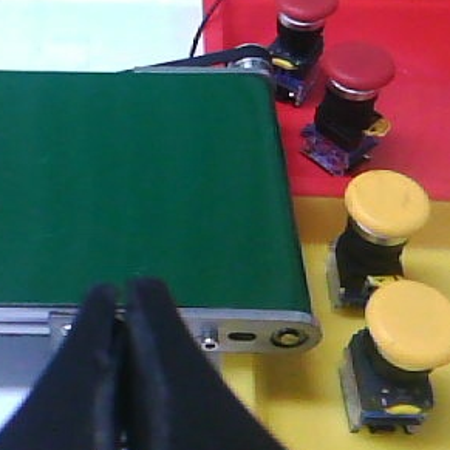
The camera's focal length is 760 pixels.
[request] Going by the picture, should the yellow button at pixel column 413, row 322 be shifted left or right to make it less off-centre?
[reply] left
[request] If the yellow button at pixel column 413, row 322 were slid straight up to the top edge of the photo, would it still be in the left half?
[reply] no
